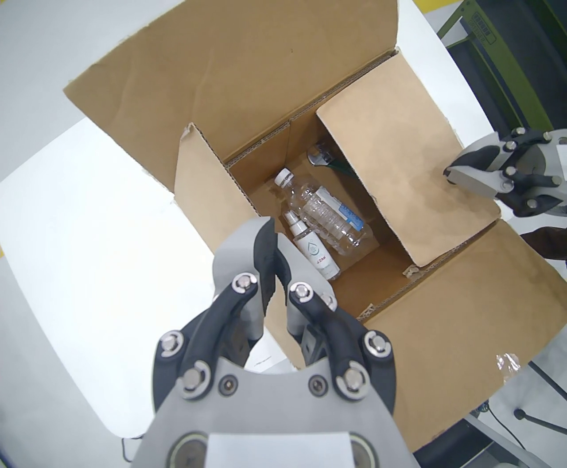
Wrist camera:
**Question:** Camera-wise, the spray bottle near (312, 251) or the surface at (394, 83), which is closer?
**Answer:** the surface at (394, 83)

**Question:** Estimate depth: the surface at (314, 279). No need to be exact.
**Answer:** 10 cm

**Question:** What distance is the surface at (435, 310) from the camera at? No need to be exact.
**Answer:** 22 cm

**Question:** Find out if the surface at (415, 363) is farther than 44 cm from the camera
**Answer:** no

**Question:** which one is more distant the surface at (470, 333) or the surface at (120, 152)
**Answer:** the surface at (120, 152)

**Question:** Checking: how far is the surface at (183, 289) from the surface at (470, 333)? No need to be exact.
**Answer:** 42 cm

**Question:** From the viewpoint of this shot, is the surface at (183, 289) under 60 cm away?
**Answer:** yes

**Question:** The surface at (394, 83) and the surface at (415, 363): distance? No need to be exact.
**Answer:** 31 cm

